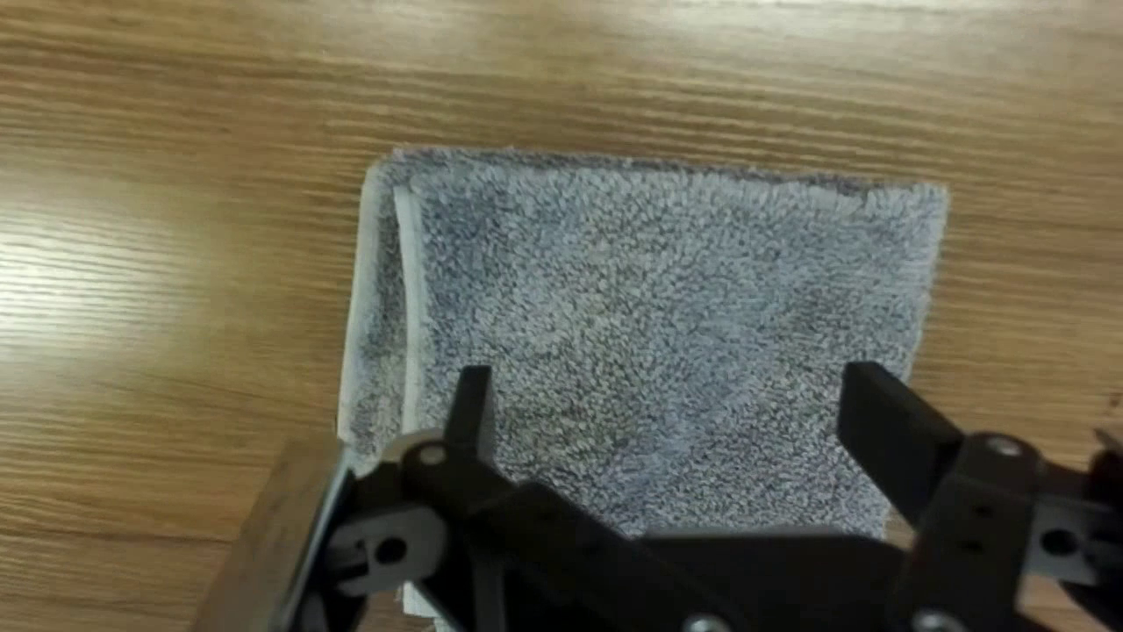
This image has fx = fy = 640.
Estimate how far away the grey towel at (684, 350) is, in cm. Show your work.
Physical span ≈ 20.4 cm
Endpoints: (349, 323), (908, 369)
Span in pixels = √((908 - 349)² + (369 - 323)²) = 561 px
Distance = focal length × physical span / span in pixels = 640 × 20.4 / 561 = 23.3 cm
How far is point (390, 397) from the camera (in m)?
0.240
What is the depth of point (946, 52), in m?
0.210
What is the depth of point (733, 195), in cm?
21.9
